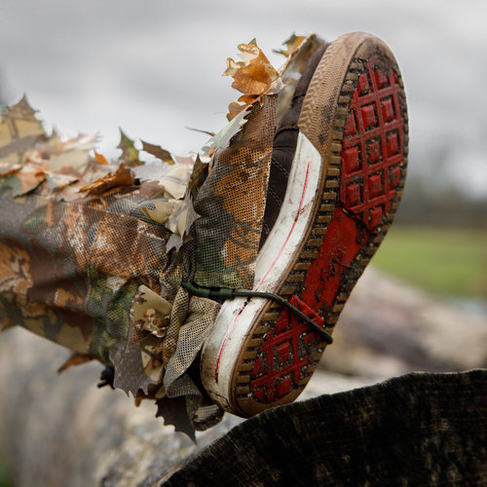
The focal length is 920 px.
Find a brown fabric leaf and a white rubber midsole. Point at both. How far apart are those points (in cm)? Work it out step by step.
Brown fabric leaf: pixel (251, 77), depth ~ 65.0 cm
White rubber midsole: pixel (264, 274), depth ~ 66.4 cm
Offset across the image ~ 13.9 cm
Depth offset = 66.4 - 65.0 = 1.4 cm
Straight-line distance = sqrt(offset across the image**2 + depth offset**2) = sqrt(13.9**2 + 1.4**2) = 14.0 cm
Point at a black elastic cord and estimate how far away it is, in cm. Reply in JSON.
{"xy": [251, 294], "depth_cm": 65.1}
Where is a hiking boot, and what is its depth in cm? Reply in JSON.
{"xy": [312, 225], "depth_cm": 66.4}
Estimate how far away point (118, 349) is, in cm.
68.2
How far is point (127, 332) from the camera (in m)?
0.67
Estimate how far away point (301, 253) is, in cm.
66.0
